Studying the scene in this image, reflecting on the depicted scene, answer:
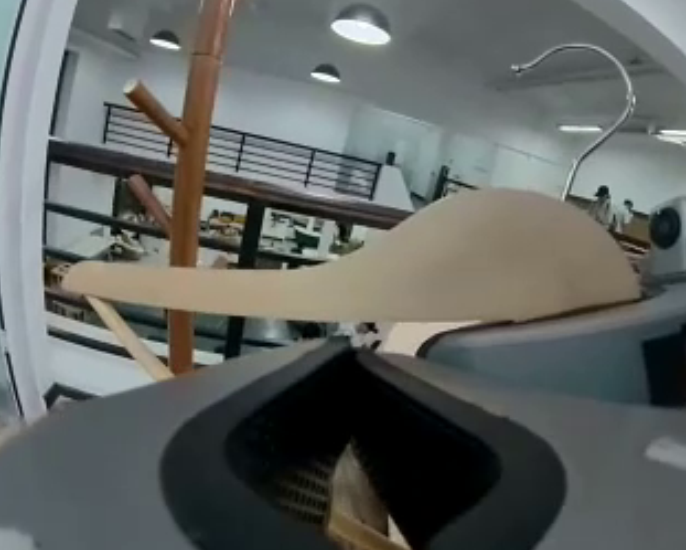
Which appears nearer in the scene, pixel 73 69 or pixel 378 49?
pixel 73 69

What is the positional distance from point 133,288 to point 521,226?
0.18 m

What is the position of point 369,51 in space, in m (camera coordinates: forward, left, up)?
(5.674, -0.533, 4.452)

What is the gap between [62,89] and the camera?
4252 mm

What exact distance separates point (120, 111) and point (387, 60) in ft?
19.22

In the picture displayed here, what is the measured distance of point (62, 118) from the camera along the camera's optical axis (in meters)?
4.45

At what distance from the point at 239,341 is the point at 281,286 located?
48.93 inches

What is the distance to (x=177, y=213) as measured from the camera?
13.62 inches

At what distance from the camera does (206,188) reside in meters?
1.04

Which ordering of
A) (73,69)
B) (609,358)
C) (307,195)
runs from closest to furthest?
(609,358)
(307,195)
(73,69)

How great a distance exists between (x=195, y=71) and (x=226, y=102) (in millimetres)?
6984

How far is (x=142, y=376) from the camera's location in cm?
133.9

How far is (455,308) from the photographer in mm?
114

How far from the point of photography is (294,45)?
5449 mm

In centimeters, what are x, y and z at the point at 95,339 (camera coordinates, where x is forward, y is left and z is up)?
(124.9, 101.6, -31.5)

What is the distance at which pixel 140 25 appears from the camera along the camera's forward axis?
3123 millimetres

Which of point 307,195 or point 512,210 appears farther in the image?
point 307,195
